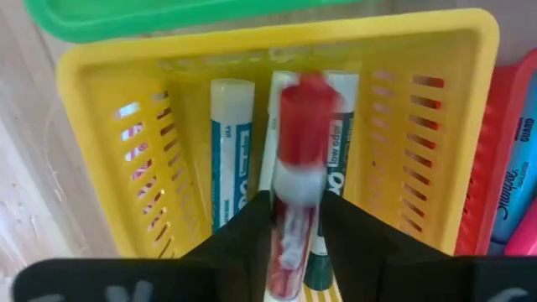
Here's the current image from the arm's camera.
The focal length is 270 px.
Which lateral direction increases the gripper's distance from the yellow basket @ x=101, y=159?

right

Using the wrist camera's axes, express the position of the yellow basket @ x=101, y=159 relative to the red-capped marker @ x=295, y=168 as left/right, up/down and forward/back distances. Measure in meters. Count right and down and forward as positive.

[-0.057, -0.003, -0.007]

